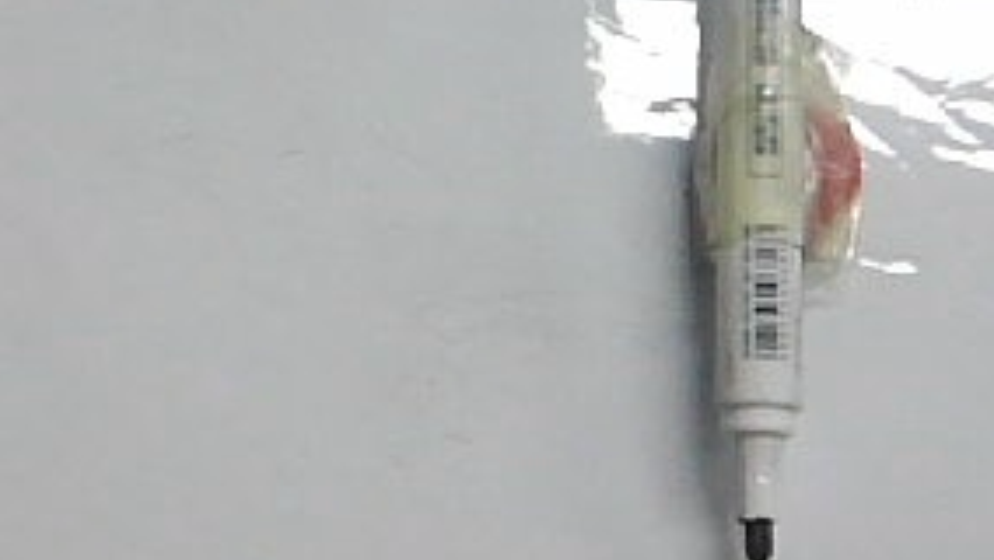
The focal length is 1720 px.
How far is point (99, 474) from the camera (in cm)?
30.6
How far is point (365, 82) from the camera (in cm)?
32.9
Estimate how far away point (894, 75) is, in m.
0.325
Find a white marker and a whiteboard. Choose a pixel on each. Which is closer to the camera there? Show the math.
White marker: at (750, 155), depth: about 29.4 cm
Whiteboard: at (12, 71), depth: about 33.3 cm
Compare the depths: 29.4 < 33.3
Closer: white marker
